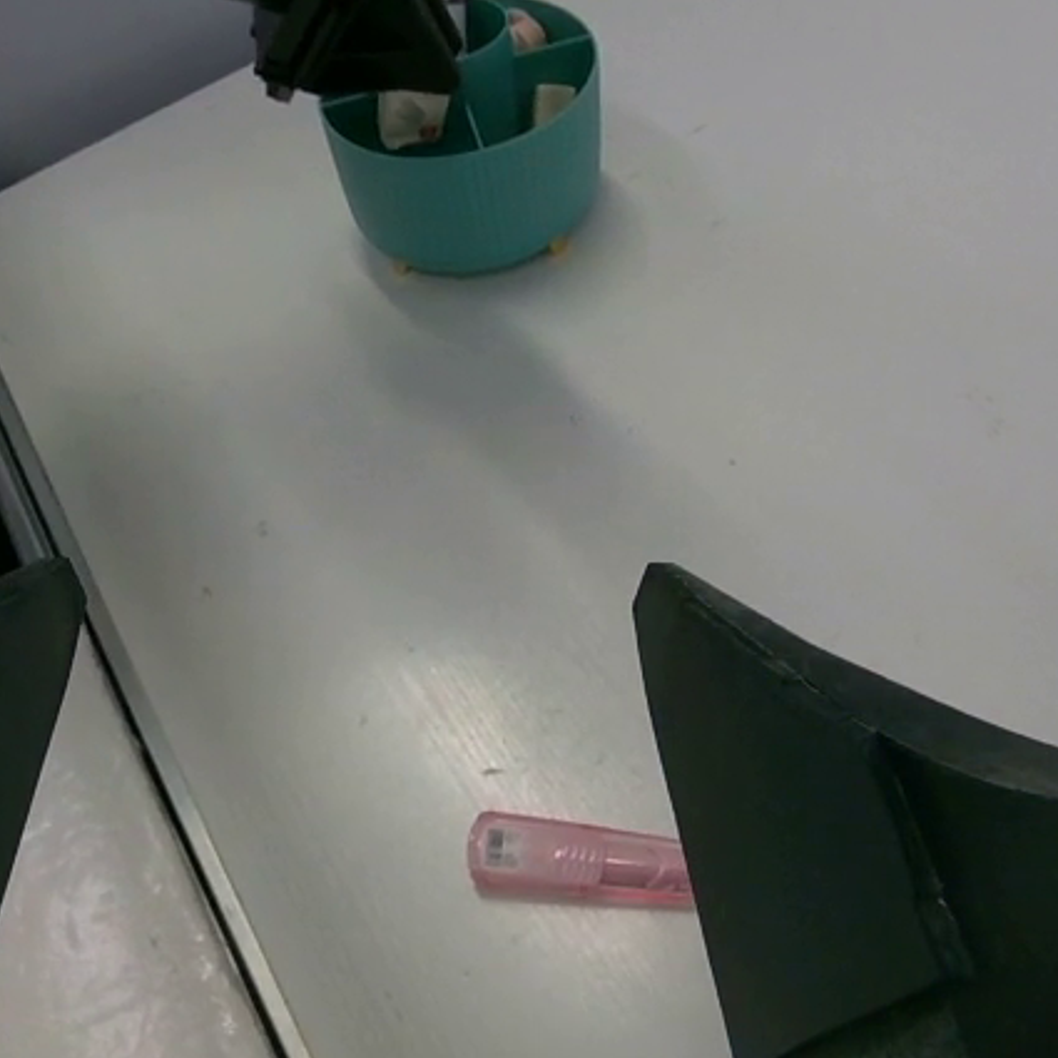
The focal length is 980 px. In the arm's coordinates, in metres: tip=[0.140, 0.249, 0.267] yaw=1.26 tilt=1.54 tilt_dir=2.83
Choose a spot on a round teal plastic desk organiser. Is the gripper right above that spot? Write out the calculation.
Round teal plastic desk organiser: at (494, 197)
Spot straight below the gripper: (529, 950)
Offset right in the image ~ 0.017 m (measured parallel to the ground, though from here the point appears left of the landing spot)
Offset up in the image ~ 0.329 m
Image right, in the arm's axes = (cos(yaw), sin(yaw)) = (cos(1.26), sin(1.26)) = (0.306, 0.952)
Image up, in the arm's axes = (-sin(yaw), cos(yaw)) = (-0.952, 0.306)
Move = offset right * image right + offset up * image up = 0.017 * (0.306, 0.952) + 0.329 * (-0.952, 0.306) = (-0.308, 0.117) m
New position = tip + move = (0.140, 0.249) + (-0.308, 0.117) = (-0.168, 0.366) m
Distance to move = sqrt((-0.308)**2 + 0.117**2) = 0.329 m
Lined up (within 0.02 m)? 0.329 >= 0.02, so no
